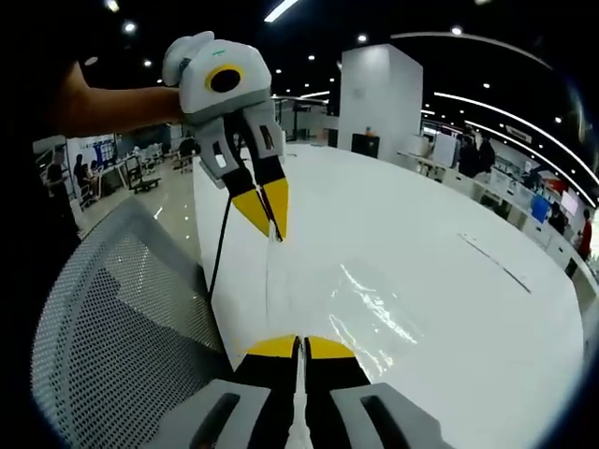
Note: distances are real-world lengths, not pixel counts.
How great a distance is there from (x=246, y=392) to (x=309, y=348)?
0.044 metres

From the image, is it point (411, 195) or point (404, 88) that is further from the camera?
point (404, 88)

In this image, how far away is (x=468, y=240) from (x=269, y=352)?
57.3 centimetres

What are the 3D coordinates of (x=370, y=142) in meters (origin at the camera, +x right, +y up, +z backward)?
(0.897, 1.229, -2.182)

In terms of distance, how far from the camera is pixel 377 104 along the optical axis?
202.8 cm

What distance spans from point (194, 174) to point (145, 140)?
16.803ft

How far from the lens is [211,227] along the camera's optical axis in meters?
0.394

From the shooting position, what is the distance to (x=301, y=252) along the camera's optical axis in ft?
1.106

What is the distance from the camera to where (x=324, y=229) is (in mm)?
404

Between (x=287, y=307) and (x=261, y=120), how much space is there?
21.2cm

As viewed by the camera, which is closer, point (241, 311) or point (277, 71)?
point (241, 311)

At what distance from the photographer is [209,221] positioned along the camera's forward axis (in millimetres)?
420

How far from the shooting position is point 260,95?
137mm

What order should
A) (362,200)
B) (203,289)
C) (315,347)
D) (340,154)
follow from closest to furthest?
1. (315,347)
2. (203,289)
3. (362,200)
4. (340,154)

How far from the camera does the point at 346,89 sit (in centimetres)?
208.2

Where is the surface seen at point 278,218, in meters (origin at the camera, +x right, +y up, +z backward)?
(-0.017, 0.017, -0.162)

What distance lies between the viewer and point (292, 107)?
15.001 feet
